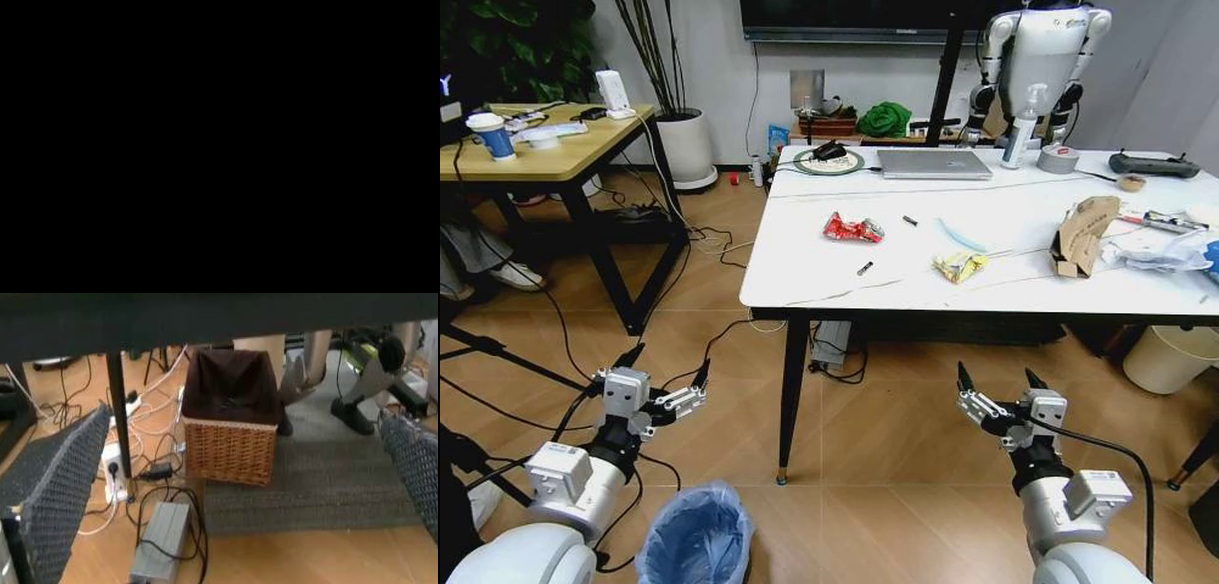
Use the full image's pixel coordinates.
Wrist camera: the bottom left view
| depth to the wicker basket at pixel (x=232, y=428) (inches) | 39.3 |
